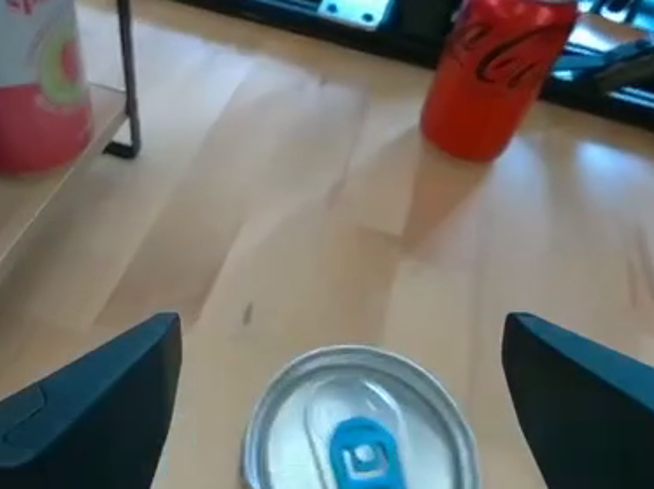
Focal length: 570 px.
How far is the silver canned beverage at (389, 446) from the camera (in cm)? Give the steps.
True size ≈ 10.5 cm
Edge pixels: (244, 446), (474, 446)
Apparent size = 474 - 244 = 230 px
Distance from the camera = focal length * true size / apparent size = 570 * 10.5 / 230 = 26.0 cm
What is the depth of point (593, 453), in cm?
7.9
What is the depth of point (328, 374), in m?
0.28
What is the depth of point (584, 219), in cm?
37.3
